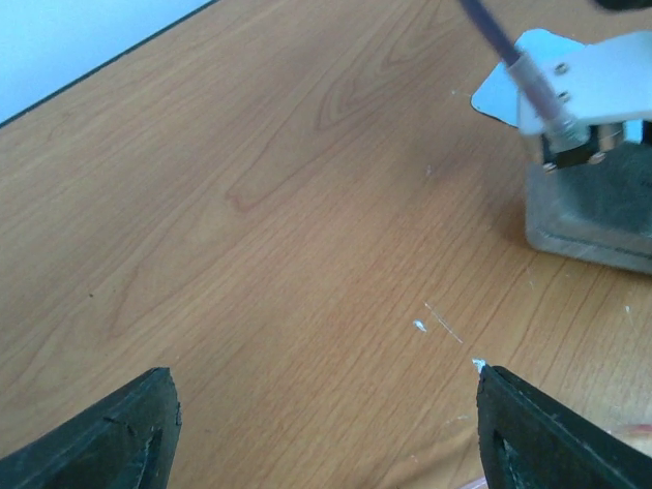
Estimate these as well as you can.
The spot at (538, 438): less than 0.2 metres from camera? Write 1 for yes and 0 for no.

1

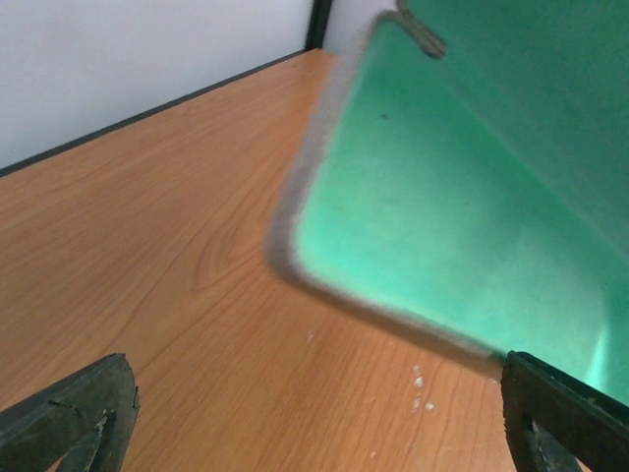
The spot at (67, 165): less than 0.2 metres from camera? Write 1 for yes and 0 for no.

0

